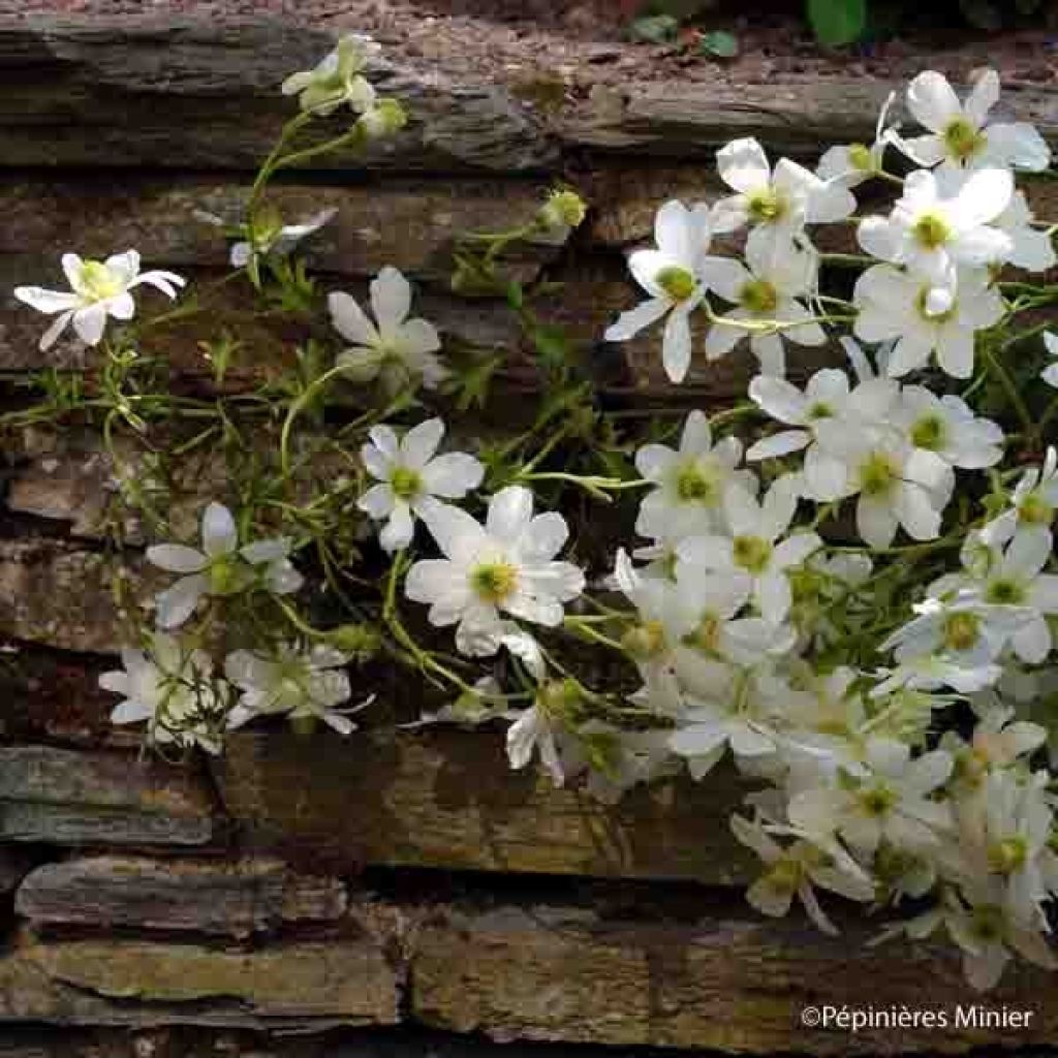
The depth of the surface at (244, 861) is 0.785 metres.
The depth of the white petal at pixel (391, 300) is 0.732 metres.
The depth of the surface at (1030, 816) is 0.682 metres.
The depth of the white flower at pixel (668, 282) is 0.695 metres.
